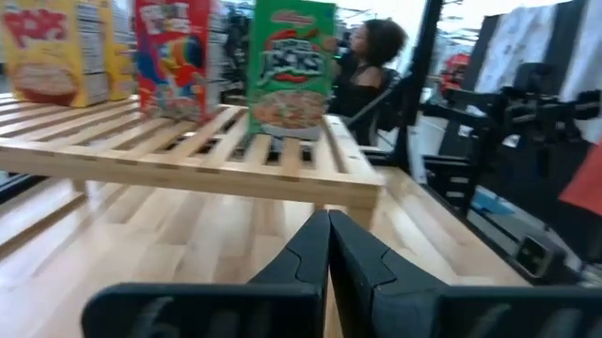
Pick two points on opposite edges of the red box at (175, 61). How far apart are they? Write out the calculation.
Actual span: about 7.3 cm
Endpoints: (136, 63), (208, 60)
Apparent span = sqrt((208 - 136)^2 + (63 - 60)^2) = 72 px
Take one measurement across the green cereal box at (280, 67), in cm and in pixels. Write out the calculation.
Actual span: about 7.3 cm
Endpoints: (249, 64), (330, 72)
Apparent span = sqrt((330 - 249)^2 + (72 - 64)^2) = 81 px
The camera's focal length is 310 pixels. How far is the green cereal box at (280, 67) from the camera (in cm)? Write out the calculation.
Depth = focal length * actual span / apparent span = 310 * 7.3 / 81 = 27.9 cm
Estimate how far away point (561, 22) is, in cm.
234.3
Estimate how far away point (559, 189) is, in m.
2.223
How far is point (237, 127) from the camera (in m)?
0.315
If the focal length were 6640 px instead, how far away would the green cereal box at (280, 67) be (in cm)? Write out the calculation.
Depth = focal length * actual span / apparent span = 6640 * 7.3 / 81 = 598.4 cm
